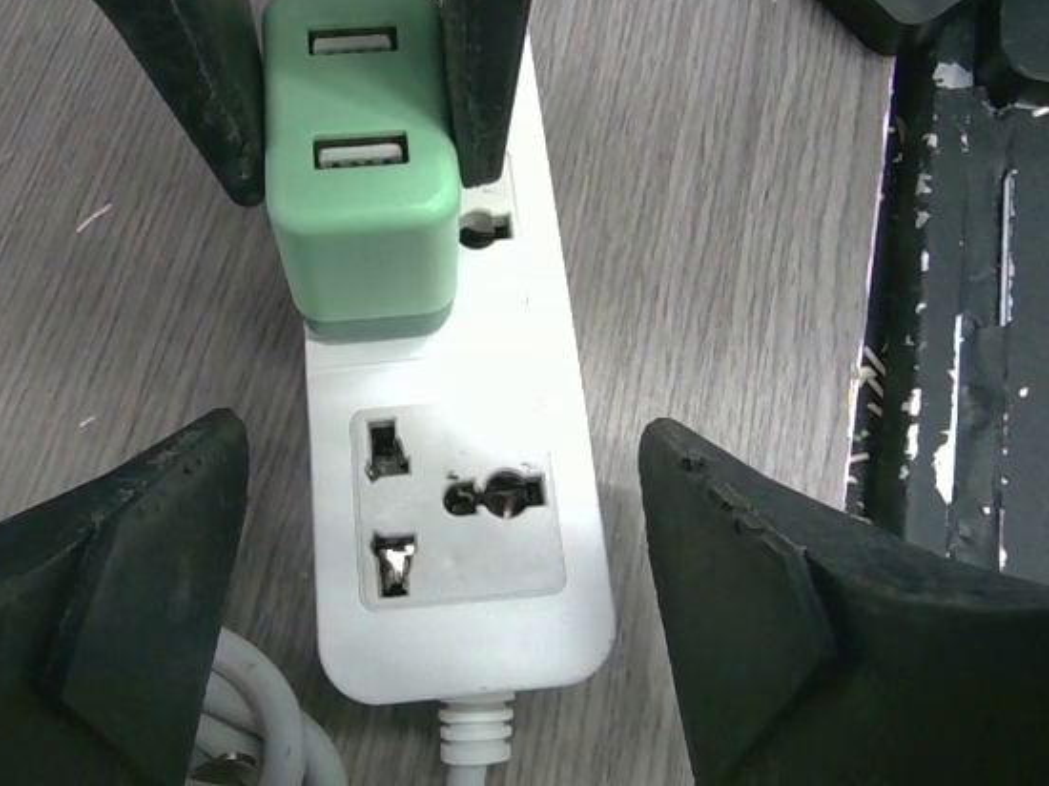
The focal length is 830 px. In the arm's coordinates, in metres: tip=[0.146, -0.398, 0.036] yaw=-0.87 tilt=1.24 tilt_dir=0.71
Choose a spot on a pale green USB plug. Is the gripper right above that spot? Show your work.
Pale green USB plug: at (363, 170)
Spot straight below the gripper: (441, 432)
Gap right in the image ≈ -0.007 m
Gap up in the image ≈ 0.021 m
Image right, in the arm's axes = (cos(yaw), sin(yaw)) = (cos(-0.87), sin(-0.87)) = (0.645, -0.764)
Image up, in the arm's axes = (-sin(yaw), cos(yaw)) = (0.764, 0.645)
Move = gap right × image right + gap up × image up = -0.007 × (0.645, -0.764) + 0.021 × (0.764, 0.645) = (0.012, 0.019) m
Goal = tip + move = (0.146, -0.398) + (0.012, 0.019) = (0.158, -0.379) m
Distance to move = √(0.012² + 0.019²) = 0.022 m
Lined up (within 0.02 m)? 0.022 ≥ 0.02, so no
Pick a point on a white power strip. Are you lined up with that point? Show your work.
White power strip: at (464, 594)
Spot straight below the gripper: (441, 432)
Gap right in the image ≈ 0.003 m
Gap up in the image ≈ -0.029 m
Image right, in the arm's axes = (cos(yaw), sin(yaw)) = (cos(-0.87), sin(-0.87)) = (0.645, -0.764)
Image up, in the arm's axes = (-sin(yaw), cos(yaw)) = (0.764, 0.645)
Move = gap right × image right + gap up × image up = 0.003 × (0.645, -0.764) + (-0.029) × (0.764, 0.645) = (-0.020, -0.021) m
Goal = tip + move = (0.146, -0.398) + (-0.020, -0.021) = (0.126, -0.419) m
Distance to move = √((-0.020)² + (-0.021)²) = 0.029 m
Lined up (within 0.02 m)? 0.029 ≥ 0.02, so no
